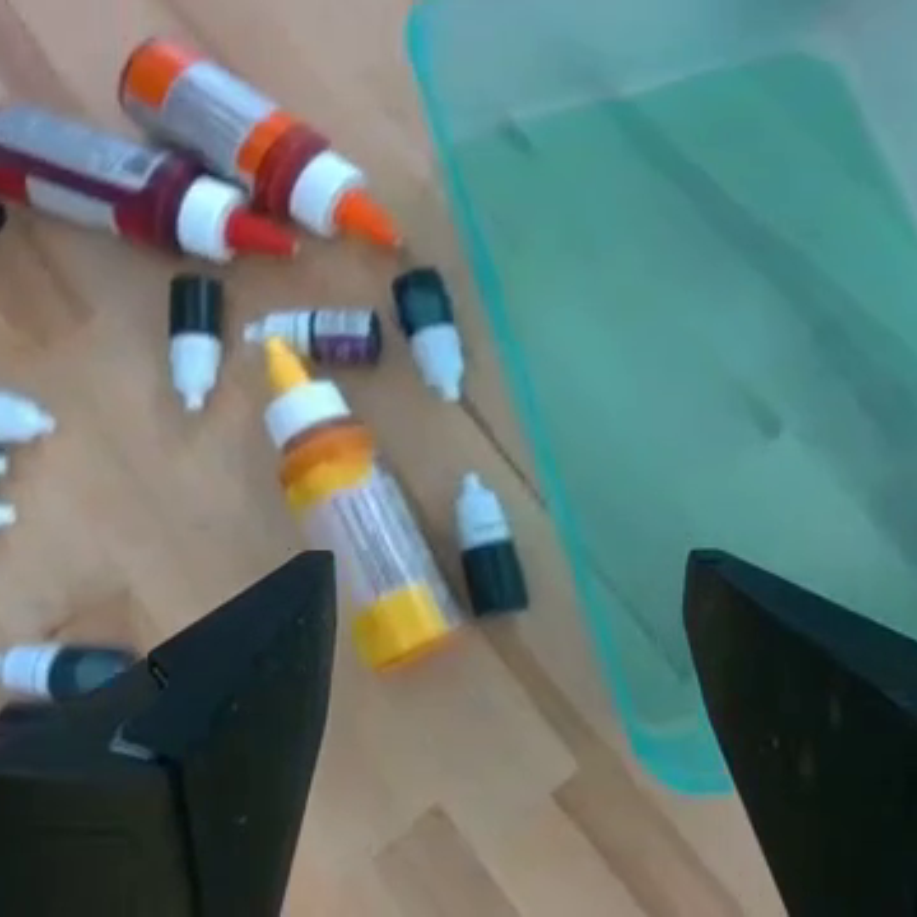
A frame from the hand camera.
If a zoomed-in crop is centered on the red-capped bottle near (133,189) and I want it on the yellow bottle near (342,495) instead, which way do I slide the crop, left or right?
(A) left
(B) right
(B)
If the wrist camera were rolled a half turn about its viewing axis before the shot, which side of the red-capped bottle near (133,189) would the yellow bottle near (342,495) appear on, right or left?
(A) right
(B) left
(B)
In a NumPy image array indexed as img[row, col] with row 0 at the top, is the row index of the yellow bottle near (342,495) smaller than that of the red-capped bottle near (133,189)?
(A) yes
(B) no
(B)
